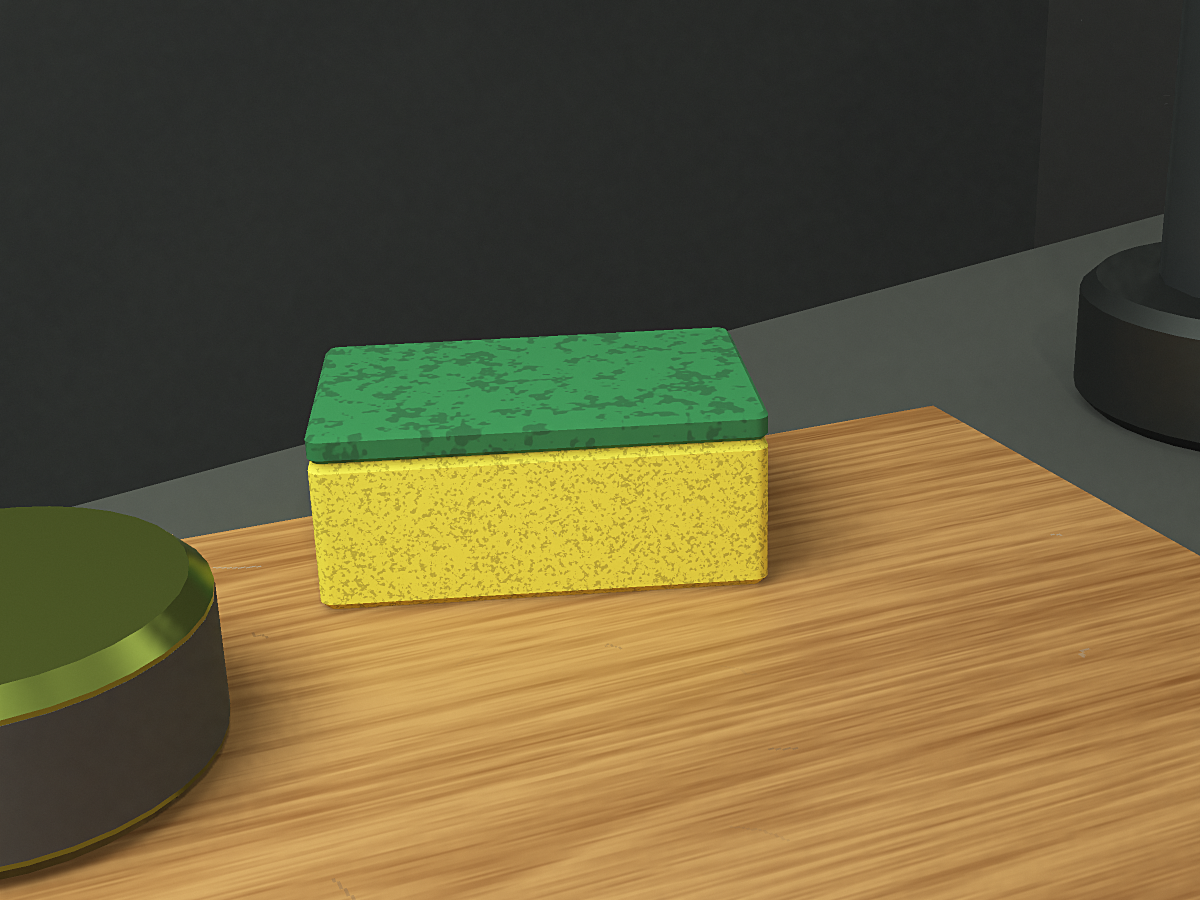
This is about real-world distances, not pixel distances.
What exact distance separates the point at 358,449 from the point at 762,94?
634 millimetres

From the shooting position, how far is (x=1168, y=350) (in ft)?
1.436

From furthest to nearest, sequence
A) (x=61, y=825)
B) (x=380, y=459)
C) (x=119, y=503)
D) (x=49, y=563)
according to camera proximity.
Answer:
(x=119, y=503) → (x=380, y=459) → (x=49, y=563) → (x=61, y=825)

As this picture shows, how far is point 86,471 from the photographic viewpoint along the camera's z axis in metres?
0.764

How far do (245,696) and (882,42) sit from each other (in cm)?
74.6

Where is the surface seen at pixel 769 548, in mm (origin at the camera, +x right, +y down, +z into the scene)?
(39, 23, 394)

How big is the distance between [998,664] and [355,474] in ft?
0.447

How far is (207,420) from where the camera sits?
79.4cm

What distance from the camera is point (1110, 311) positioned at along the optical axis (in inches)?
17.87

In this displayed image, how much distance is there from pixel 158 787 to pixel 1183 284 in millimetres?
300

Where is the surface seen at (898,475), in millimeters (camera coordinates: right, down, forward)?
(75, 6, 432)

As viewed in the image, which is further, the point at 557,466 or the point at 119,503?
the point at 119,503

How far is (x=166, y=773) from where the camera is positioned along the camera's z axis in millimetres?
293

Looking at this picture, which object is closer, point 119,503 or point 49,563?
point 49,563

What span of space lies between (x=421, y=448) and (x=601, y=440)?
3.8cm

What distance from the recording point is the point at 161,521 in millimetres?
423

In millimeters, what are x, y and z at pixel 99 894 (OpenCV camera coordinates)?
(-81, 72, 278)

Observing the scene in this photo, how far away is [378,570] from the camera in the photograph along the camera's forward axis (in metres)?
0.367

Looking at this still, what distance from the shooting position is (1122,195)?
2.766 m

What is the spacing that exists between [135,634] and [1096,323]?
281mm

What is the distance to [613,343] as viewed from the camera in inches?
16.10

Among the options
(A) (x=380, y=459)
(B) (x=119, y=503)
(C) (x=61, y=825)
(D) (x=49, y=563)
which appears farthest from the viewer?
(B) (x=119, y=503)

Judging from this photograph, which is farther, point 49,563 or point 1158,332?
point 1158,332
